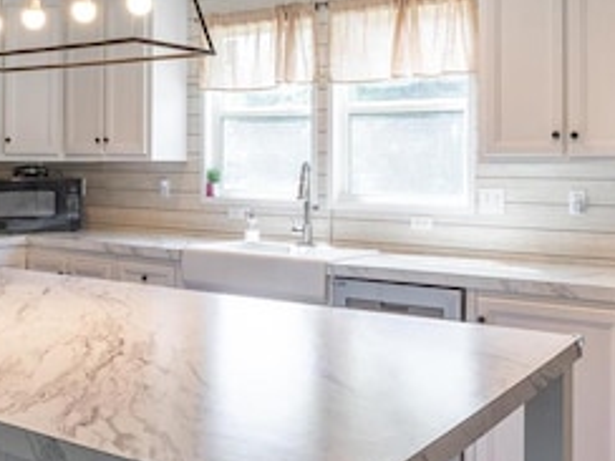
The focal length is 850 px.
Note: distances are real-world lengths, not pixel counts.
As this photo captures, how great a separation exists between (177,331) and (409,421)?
0.85 meters

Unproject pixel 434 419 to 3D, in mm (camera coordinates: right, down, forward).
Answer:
(207, 311, 1439)

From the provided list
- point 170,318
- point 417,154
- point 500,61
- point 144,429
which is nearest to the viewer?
point 144,429

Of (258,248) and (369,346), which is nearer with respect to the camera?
(369,346)

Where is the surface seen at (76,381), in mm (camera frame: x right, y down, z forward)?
(-444, 288, 1610)

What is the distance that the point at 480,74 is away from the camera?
3.59 m

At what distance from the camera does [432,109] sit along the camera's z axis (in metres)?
4.12

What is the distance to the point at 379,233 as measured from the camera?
14.0 feet

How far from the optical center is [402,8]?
401 cm

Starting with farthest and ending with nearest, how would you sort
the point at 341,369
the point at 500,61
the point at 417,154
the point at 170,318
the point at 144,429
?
the point at 417,154, the point at 500,61, the point at 170,318, the point at 341,369, the point at 144,429

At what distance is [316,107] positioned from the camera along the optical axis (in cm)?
444

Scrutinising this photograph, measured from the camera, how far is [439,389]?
1.63 metres

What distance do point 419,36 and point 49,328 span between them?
8.22ft

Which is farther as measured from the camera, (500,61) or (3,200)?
(3,200)

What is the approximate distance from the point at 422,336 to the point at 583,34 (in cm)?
178

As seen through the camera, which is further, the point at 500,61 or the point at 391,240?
the point at 391,240

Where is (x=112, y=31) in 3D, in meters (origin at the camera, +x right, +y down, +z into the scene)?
(-1.11, -1.13, 4.68)

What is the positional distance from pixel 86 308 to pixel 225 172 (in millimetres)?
2518

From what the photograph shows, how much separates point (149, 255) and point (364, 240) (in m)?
1.08

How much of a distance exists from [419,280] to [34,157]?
8.72ft

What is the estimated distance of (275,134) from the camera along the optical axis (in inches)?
182

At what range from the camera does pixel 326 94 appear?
441 centimetres

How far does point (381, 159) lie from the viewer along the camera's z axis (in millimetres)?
4295
